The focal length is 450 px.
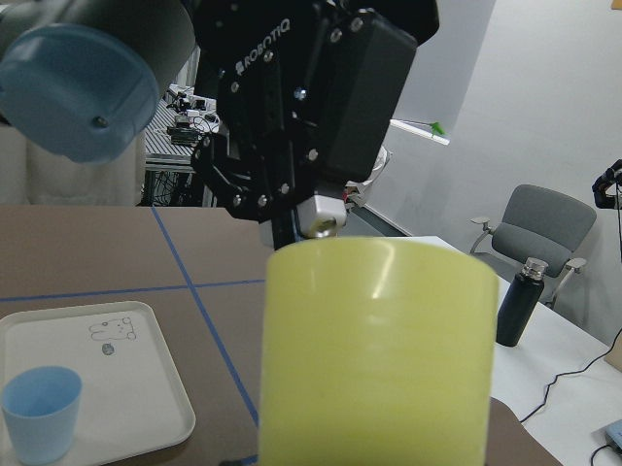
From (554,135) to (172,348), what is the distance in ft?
8.30

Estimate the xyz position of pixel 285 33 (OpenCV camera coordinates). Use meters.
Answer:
(-0.012, -0.091, 0.206)

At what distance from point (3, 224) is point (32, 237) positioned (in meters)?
0.08

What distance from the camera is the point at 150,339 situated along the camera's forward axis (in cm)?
71.4

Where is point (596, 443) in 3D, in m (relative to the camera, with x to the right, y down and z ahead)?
(0.552, 0.412, 0.867)

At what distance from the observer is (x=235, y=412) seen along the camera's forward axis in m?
0.62

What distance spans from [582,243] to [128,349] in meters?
2.45

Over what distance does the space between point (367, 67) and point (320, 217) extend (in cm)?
6.4

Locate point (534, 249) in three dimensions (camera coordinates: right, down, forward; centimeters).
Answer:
(120.0, 9.5, 243.0)

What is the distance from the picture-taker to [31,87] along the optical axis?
229mm

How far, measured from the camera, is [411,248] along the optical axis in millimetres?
108

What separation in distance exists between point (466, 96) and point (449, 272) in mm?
3247

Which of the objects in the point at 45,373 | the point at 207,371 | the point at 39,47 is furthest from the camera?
the point at 207,371

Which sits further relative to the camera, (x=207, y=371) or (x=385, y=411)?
(x=207, y=371)

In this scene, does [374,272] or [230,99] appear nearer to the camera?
[374,272]

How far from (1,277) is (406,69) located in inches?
32.98

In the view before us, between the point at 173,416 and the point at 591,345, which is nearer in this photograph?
the point at 173,416

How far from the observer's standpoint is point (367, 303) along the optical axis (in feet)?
0.34

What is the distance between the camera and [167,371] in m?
0.66

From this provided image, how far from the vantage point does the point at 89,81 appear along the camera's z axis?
0.24m

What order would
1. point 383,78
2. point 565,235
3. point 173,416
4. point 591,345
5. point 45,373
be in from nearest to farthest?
point 383,78 → point 45,373 → point 173,416 → point 591,345 → point 565,235

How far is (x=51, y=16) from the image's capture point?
23.4cm

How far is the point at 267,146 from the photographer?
0.21 metres
